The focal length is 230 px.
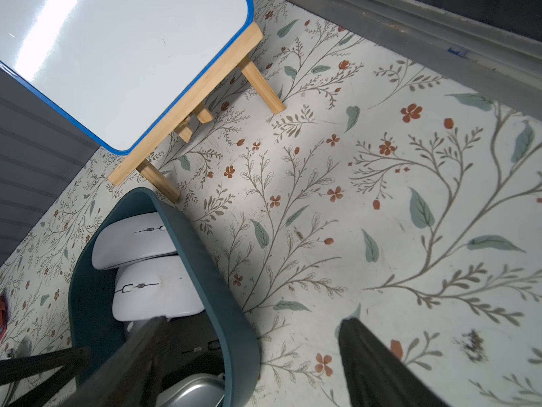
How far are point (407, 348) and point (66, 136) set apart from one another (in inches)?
25.33

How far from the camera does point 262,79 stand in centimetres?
25.1

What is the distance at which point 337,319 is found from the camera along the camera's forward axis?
19.0 cm

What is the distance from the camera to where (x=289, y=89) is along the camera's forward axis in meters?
0.284

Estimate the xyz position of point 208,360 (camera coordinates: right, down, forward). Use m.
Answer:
(-0.058, 0.133, 0.206)

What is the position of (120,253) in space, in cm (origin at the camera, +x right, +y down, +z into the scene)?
(-17.1, 5.3, 24.7)

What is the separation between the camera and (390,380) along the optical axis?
0.070 m

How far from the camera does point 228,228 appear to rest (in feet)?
0.873

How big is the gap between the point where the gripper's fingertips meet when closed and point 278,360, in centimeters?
13.0

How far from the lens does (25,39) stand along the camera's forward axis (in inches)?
6.80

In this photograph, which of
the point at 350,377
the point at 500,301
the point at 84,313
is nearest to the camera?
the point at 350,377

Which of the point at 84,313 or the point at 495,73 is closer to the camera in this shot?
the point at 495,73

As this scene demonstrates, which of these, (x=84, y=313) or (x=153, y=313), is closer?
(x=153, y=313)

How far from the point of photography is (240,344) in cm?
17.5

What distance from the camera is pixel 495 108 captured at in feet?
0.608

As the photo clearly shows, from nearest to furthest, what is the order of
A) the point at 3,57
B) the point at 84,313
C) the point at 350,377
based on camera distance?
the point at 350,377, the point at 3,57, the point at 84,313

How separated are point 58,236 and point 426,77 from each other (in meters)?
0.672

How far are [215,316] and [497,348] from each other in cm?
17.9

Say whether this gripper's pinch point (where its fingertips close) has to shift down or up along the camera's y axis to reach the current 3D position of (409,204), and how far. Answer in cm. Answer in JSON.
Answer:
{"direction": "up", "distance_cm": 4.9}

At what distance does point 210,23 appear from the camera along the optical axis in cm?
19.8

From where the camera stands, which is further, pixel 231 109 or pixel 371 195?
pixel 231 109

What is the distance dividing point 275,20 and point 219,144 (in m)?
0.195

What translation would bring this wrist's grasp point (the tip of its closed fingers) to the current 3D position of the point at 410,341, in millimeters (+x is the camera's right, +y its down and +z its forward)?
(103, 40, 72)

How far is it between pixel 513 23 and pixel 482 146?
122 millimetres

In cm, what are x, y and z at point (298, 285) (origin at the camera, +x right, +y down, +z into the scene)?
(2.4, 6.9, 21.2)

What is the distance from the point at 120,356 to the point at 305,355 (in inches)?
6.41

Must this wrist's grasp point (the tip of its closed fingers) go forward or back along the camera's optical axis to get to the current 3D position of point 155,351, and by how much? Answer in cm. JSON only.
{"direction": "back", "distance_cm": 1.9}
